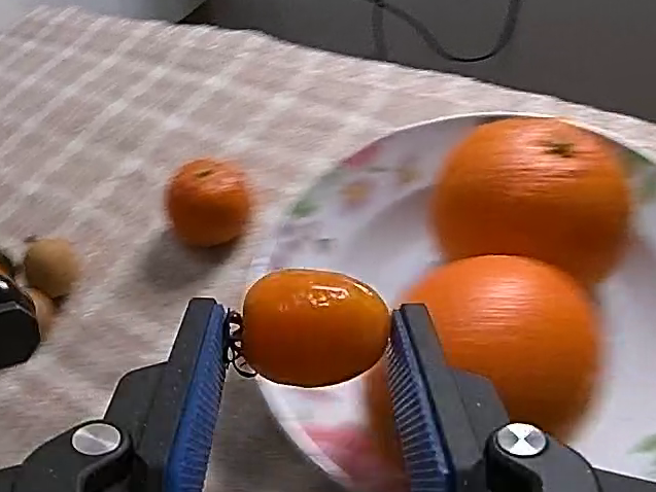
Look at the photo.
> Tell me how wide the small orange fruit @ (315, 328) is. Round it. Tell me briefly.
Somewhere near 1 in.
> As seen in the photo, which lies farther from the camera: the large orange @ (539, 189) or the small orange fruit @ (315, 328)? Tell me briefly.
I think the large orange.
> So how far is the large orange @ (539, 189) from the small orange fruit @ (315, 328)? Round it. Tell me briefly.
approx 4 in
